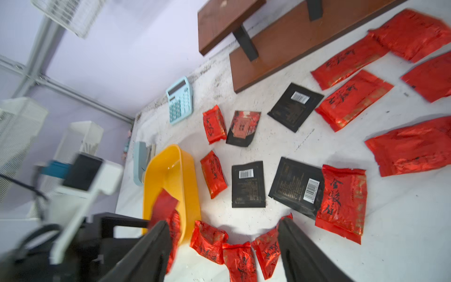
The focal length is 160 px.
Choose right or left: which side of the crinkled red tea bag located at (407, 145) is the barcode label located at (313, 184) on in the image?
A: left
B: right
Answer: A
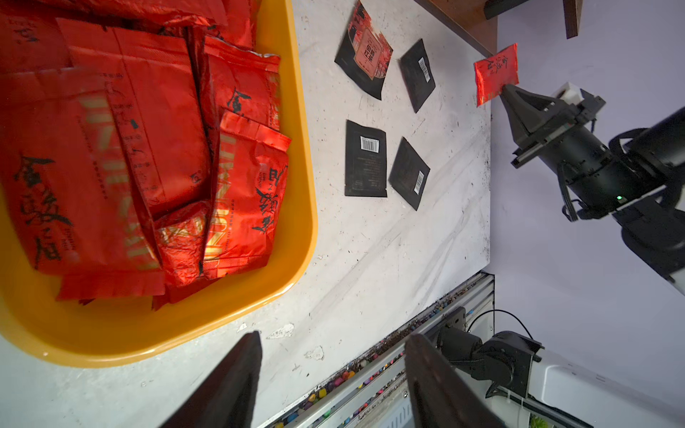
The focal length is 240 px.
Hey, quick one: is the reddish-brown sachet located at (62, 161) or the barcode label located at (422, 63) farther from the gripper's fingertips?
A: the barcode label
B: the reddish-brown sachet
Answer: A
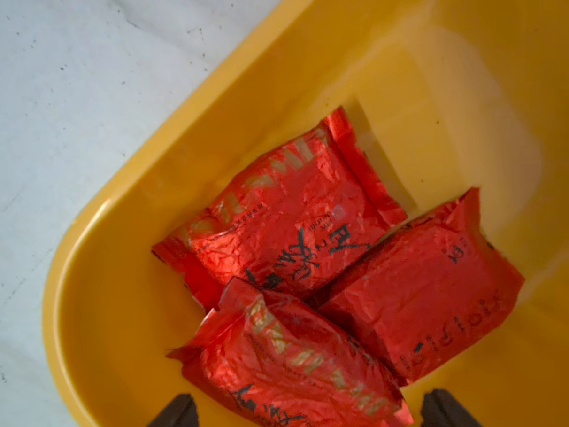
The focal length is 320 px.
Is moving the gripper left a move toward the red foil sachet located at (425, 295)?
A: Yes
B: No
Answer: B
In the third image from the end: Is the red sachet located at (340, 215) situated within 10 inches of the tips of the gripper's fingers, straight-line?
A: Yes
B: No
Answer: A
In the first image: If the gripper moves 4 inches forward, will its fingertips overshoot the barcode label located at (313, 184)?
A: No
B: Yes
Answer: A
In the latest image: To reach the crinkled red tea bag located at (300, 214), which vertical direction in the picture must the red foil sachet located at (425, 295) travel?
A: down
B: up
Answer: B
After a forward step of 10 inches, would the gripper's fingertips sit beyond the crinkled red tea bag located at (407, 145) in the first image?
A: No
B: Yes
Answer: B
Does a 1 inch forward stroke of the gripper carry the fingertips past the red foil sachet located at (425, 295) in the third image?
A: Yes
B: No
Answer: B
